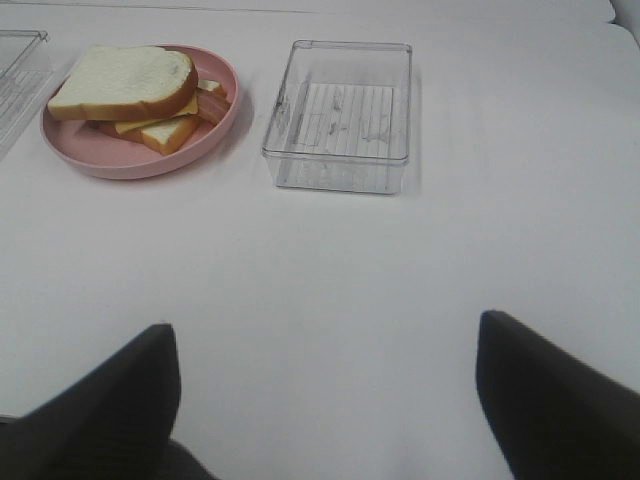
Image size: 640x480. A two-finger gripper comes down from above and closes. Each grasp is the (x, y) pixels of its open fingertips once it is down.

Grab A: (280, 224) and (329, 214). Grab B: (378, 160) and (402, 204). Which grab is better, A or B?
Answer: B

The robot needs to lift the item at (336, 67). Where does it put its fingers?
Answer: [[268, 91], [307, 99]]

